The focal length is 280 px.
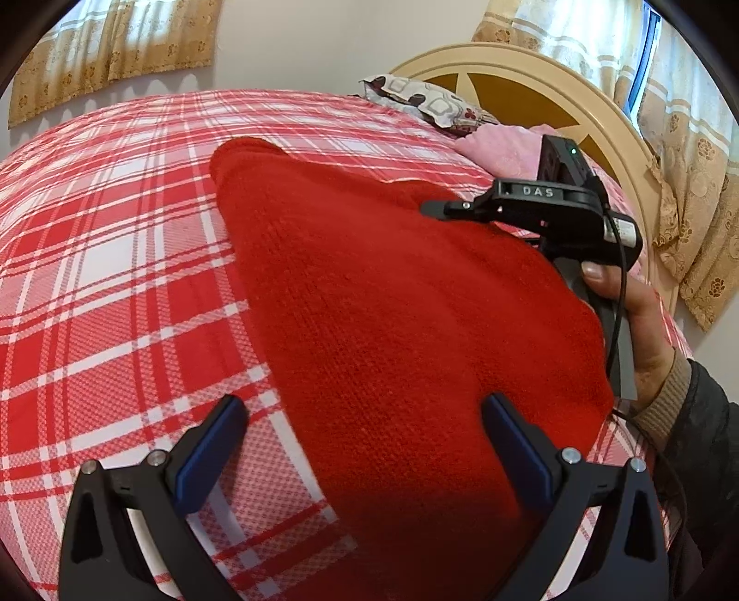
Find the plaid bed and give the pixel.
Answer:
[115, 277]

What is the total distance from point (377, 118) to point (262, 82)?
142.0 cm

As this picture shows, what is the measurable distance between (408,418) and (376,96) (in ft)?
4.216

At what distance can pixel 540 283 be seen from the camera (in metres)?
0.151

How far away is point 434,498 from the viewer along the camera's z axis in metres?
0.072

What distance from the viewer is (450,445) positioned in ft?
0.268

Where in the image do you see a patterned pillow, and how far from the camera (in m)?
(425, 104), 0.769 m

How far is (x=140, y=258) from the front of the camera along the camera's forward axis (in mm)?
137

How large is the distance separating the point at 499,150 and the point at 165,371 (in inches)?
29.88

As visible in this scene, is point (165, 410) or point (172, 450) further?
point (165, 410)

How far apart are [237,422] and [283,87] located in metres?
2.161

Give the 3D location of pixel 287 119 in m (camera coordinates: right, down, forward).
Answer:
(-0.138, -0.366, 0.424)

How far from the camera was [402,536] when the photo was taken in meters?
0.069

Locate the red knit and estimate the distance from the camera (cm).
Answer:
[393, 323], 10.1 cm

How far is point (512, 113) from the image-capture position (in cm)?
79.6

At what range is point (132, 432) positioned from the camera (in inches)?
3.16

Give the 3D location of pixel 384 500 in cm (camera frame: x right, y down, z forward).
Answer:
(0.7, 5.7, 7.3)

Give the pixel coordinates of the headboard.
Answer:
[577,101]

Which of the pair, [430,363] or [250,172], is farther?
[250,172]

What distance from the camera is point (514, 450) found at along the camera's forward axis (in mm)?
74
